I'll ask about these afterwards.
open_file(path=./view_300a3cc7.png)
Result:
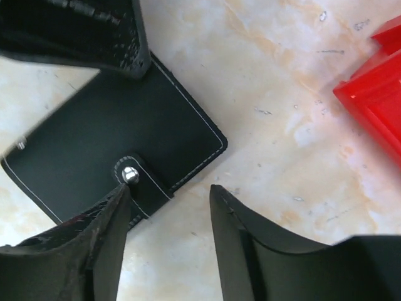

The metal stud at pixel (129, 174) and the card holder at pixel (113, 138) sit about 0.9 inches from each other.
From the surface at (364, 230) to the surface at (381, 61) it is 4.5 inches.
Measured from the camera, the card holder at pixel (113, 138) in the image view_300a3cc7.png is 6.1 inches away.
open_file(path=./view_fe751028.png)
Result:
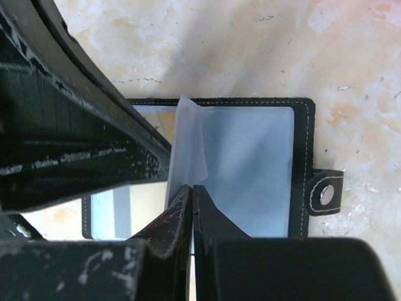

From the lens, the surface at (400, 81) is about 5.7 inches away.
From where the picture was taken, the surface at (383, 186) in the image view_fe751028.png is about 5.9 inches away.
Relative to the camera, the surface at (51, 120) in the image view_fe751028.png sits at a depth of 3.9 inches.
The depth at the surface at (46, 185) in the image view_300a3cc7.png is 6.0 inches.
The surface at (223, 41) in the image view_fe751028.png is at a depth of 6.7 inches.
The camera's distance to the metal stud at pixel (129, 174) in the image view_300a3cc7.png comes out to 6.2 inches.
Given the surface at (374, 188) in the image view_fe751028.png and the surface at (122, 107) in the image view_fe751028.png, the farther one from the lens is the surface at (374, 188) in the image view_fe751028.png.
